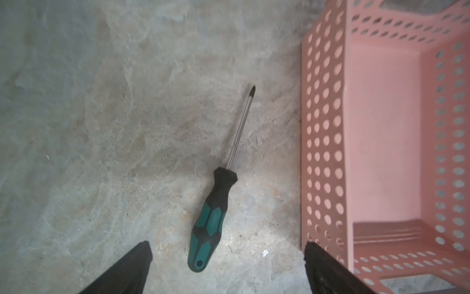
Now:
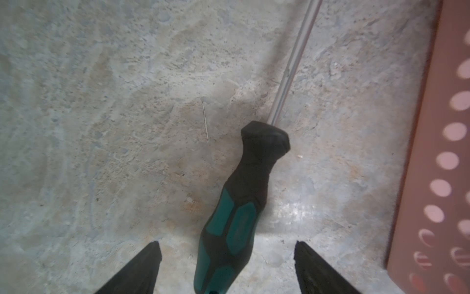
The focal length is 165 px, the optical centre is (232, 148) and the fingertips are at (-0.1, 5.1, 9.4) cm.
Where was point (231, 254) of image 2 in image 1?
[209, 236]
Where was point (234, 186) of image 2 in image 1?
[210, 199]
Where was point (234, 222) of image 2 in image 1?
[211, 218]
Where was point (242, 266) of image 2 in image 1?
[216, 245]
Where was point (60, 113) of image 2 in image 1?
[112, 163]
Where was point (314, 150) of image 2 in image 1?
[253, 181]
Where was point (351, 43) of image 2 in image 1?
[265, 129]
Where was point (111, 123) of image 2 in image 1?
[142, 168]
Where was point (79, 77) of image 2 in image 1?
[126, 144]
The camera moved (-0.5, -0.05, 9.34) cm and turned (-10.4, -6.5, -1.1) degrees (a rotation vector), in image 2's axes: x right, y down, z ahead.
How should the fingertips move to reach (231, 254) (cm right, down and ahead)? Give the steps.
In image 1: (209, 236)
Lens distortion: small
With the camera's turn undone = (209, 236) rotated by (10.4, 6.5, 1.1) degrees = (228, 200)
Shift in y = 200 - 254 = -54 px
Pixels from centre = 200 - 148 = 52 px
Depth = (focal length × move down - pixels from centre × move ahead) / shift = (165 × (-0.05) - 52 × 9.34) / (-54) = (-8.25 - 485.68) / (-54) = -493.93 / (-54) = 9.1 cm
Right of the camera ≈ 0.0 cm
Down from the camera ≈ 5.5 cm
Offset = (right, down, depth) - fingertips = (0.0, 5.5, 9.1) - (-0.1, 5.1, 9.4) = (0.1, 0.4, -0.3) cm
Between the fingers? yes
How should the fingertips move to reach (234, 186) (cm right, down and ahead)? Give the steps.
In image 1: (210, 199)
Lens distortion: small, but non-square pixels can throw off triangulation
Depth ≈ 8.9 cm
Right of the camera = (x - centre x) × depth / focal length = (234 - 232) × 8.9 / 165 = 0.1 cm
Down from the camera = (y - centre y) × depth / focal length = (186 - 148) × 8.9 / 165 = 2.0 cm
Offset = (right, down, depth) - fingertips = (0.1, 2.0, 8.9) - (-0.1, 5.1, 9.4) = (0.2, -3.1, -0.5) cm
Between the fingers? no
